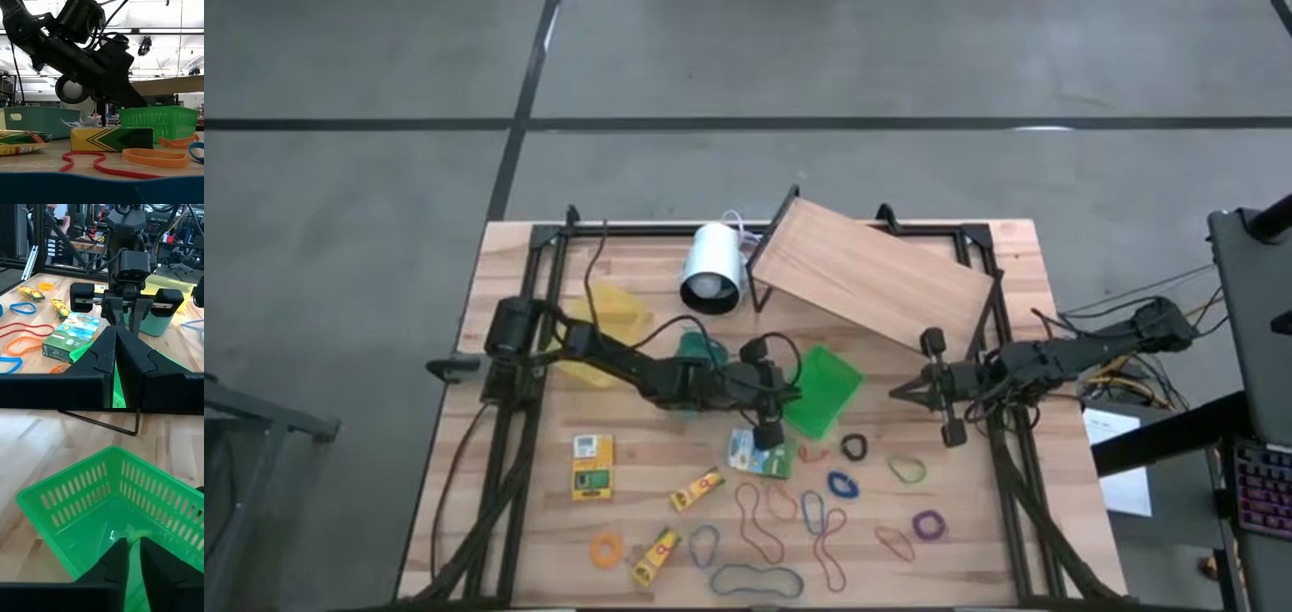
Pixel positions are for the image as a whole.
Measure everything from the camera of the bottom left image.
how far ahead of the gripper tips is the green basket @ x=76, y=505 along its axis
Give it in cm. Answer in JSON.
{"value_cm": 8.3}
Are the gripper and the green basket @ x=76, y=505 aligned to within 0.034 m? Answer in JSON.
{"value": false}
